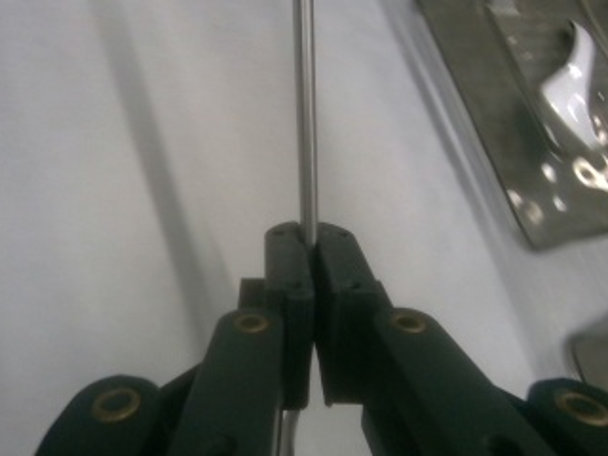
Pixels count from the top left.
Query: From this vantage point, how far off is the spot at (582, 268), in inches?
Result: About 8.6 inches from the camera.
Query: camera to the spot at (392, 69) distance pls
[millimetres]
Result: It's about 200 millimetres away.
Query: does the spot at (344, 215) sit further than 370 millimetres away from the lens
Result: No
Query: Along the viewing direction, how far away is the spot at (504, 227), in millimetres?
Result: 202 millimetres or so.
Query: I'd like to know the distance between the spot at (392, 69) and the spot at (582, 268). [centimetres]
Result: It comes to 13.8 centimetres.
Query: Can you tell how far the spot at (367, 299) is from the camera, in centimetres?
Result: Maybe 7.5 centimetres.
